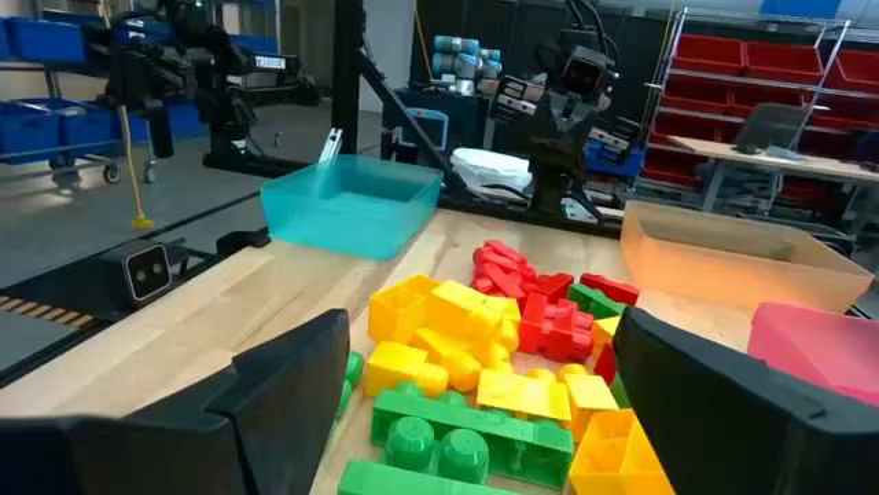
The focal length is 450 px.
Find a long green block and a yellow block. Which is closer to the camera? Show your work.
Long green block: pixel (596, 304), depth ~ 44.3 cm
Yellow block: pixel (519, 393), depth ~ 30.6 cm
Comparison: 30.6 < 44.3
Closer to the camera: yellow block
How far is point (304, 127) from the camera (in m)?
4.905
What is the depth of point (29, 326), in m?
1.652
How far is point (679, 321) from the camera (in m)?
0.492
